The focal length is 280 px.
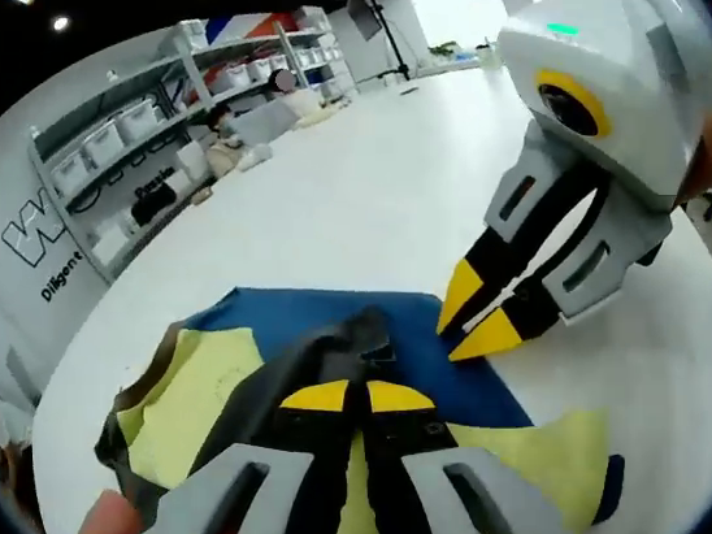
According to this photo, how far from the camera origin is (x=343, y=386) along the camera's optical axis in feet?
0.34

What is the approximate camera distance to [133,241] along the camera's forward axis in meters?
1.41

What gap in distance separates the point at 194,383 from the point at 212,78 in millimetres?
3285

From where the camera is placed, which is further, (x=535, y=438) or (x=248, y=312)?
(x=248, y=312)

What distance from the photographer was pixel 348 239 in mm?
283

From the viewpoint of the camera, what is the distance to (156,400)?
194 mm

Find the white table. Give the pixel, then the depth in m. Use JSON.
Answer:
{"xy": [368, 182], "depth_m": 0.374}

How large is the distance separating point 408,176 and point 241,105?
10.807 ft

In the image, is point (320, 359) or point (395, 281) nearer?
point (320, 359)

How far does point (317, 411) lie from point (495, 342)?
87 millimetres

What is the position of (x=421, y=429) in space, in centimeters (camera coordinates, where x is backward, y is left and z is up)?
(-6.9, -1.9, -4.8)

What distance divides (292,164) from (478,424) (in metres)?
0.65

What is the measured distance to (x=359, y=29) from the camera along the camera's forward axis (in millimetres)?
1562

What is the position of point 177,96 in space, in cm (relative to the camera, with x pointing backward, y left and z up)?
(-202.4, 188.4, 175.9)

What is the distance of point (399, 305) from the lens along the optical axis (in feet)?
0.61

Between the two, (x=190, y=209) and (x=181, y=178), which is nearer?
(x=190, y=209)

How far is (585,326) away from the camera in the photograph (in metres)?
0.12

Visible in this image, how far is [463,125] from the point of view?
0.44 meters
